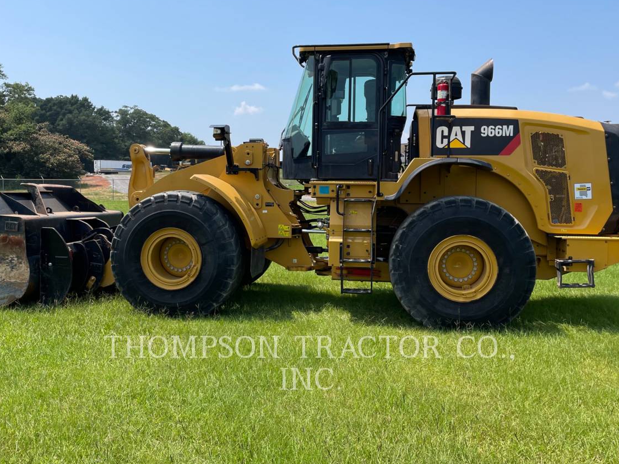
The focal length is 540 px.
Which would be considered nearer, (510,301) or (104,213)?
(510,301)

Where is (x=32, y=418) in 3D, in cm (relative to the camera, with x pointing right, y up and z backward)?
(-163, -109, -316)

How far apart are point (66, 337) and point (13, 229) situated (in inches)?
61.8

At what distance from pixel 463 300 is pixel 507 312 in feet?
1.37

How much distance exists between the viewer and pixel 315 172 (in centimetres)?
579

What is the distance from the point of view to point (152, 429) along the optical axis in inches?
121

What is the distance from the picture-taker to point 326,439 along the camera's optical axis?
301cm

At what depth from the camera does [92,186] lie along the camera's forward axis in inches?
1394

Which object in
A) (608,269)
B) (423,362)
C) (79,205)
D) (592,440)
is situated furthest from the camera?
(608,269)

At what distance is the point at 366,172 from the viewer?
571 cm

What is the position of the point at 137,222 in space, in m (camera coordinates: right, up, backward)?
(-1.81, 0.10, -5.62)

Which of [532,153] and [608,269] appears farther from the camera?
[608,269]

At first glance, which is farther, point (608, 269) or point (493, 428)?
point (608, 269)

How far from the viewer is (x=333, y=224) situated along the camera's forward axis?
569 centimetres

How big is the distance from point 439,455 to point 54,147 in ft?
158

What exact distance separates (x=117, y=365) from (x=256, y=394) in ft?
3.86

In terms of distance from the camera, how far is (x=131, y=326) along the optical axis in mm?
5055

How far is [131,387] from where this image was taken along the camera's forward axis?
3615 millimetres

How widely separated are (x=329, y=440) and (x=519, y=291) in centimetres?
293

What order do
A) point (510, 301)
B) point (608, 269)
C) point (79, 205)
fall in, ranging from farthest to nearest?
point (608, 269) > point (79, 205) > point (510, 301)

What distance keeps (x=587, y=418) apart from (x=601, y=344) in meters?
1.66

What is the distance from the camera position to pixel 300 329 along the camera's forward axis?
5.08m

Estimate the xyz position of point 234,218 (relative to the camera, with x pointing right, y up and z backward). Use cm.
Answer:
(-83, 15, -589)
